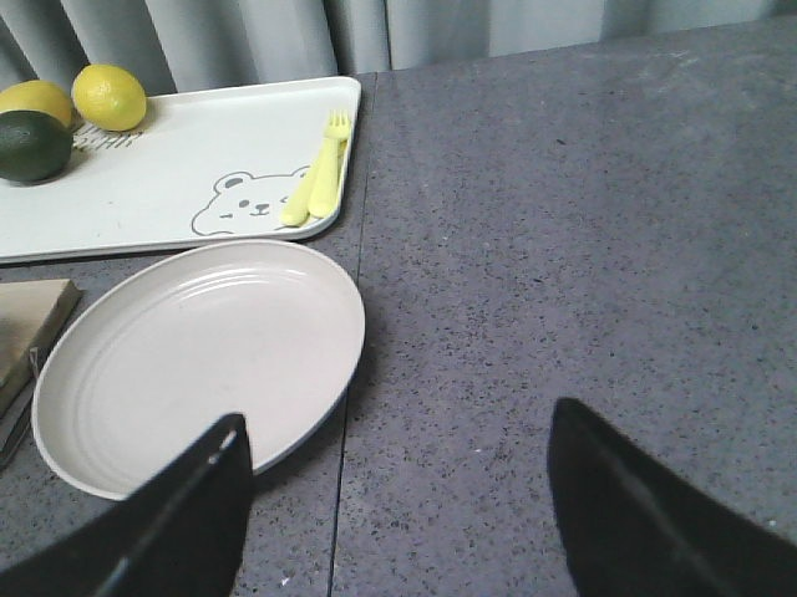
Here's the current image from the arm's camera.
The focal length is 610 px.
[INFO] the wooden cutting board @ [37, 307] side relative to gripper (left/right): Left.
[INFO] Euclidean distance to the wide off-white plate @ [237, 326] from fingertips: 31.6 centimetres.
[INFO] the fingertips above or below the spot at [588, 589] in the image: Above.
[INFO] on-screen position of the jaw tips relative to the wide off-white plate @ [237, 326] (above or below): Below.
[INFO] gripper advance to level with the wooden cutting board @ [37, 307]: 30.5 centimetres.
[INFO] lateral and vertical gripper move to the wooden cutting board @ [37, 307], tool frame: Left by 25.8 centimetres, down by 9.9 centimetres.
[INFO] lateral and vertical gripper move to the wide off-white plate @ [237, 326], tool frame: Left by 11.1 centimetres, down by 10.1 centimetres.
